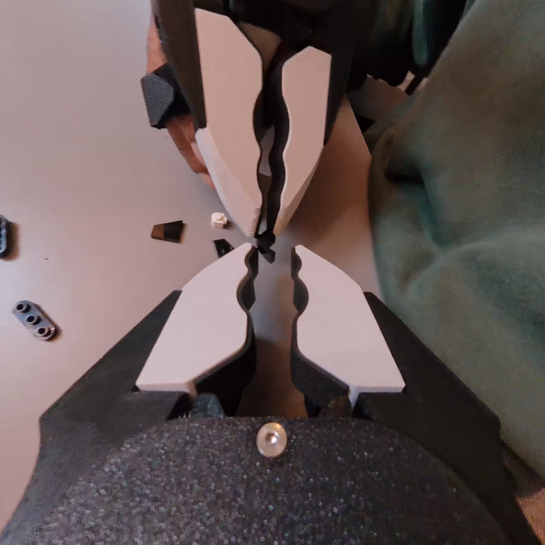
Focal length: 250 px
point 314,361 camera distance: 69 mm
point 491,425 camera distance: 124 mm
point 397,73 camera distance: 288 mm
